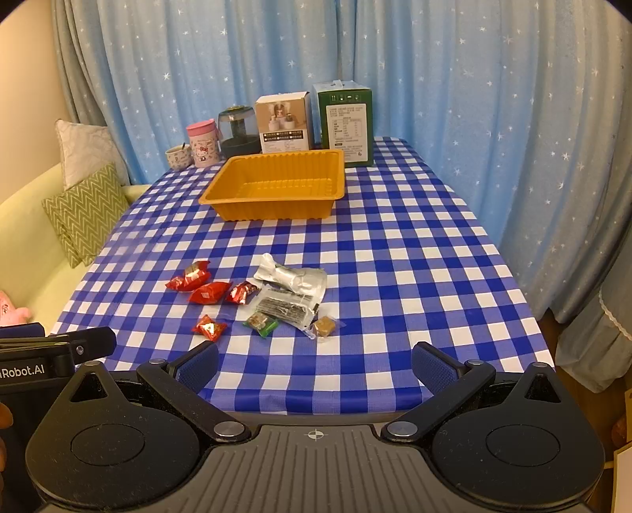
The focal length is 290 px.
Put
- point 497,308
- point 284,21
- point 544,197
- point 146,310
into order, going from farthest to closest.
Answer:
point 544,197 → point 284,21 → point 146,310 → point 497,308

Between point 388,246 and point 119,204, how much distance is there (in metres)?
1.349

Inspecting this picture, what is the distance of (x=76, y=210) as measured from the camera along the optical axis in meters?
1.012

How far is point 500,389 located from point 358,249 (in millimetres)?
412

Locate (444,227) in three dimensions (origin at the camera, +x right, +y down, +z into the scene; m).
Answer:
(0.239, -0.086, 0.506)

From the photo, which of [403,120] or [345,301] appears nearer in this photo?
[345,301]

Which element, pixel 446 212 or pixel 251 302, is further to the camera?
pixel 446 212

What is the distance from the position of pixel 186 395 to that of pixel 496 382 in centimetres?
8.9

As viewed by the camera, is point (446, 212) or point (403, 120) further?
point (403, 120)

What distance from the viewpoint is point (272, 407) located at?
11.26 inches

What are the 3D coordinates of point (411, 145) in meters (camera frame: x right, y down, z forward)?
(0.345, -0.457, 0.941)

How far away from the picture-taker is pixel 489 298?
37.1 centimetres

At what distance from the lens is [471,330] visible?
339mm

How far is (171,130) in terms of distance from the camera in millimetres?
1119

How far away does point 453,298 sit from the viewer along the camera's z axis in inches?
14.99

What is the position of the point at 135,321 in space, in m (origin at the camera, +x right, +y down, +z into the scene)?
(-0.279, 0.075, 0.398)

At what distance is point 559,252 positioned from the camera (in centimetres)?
89.7

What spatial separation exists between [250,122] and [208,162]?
0.182 metres

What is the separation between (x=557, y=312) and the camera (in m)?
1.075

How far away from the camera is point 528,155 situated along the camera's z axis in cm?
80.5

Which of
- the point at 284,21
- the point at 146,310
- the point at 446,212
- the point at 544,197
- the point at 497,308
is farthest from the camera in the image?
the point at 544,197

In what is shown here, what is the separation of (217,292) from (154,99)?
121.9 cm

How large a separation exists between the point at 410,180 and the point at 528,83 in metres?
0.648
